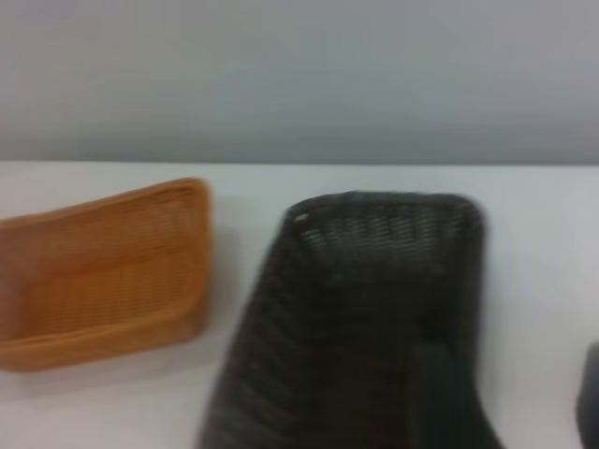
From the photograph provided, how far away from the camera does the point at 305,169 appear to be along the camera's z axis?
2.497 feet

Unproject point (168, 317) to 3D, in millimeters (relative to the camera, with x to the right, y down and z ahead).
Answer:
(-114, 80, 521)

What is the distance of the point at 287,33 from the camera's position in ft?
2.238

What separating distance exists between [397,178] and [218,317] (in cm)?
27.4

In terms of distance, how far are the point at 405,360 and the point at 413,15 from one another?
0.370 metres

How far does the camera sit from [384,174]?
0.710 metres

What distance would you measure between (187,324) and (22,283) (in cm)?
26.8

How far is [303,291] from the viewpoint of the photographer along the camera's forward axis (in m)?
0.584

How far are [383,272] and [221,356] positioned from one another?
0.191m

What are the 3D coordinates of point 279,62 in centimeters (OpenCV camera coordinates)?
(-1.9, -21.1, 71.7)

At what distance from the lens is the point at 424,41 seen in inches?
25.42

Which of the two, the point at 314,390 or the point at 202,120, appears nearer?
the point at 314,390

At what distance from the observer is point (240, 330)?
0.502 metres

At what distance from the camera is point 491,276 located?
573mm

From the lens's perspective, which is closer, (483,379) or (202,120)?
(483,379)

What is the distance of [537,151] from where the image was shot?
0.713 metres

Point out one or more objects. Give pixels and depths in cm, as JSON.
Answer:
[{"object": "black basket", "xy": [356, 319], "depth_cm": 57.3}, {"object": "brown basket", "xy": [104, 271], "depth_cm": 71.1}]
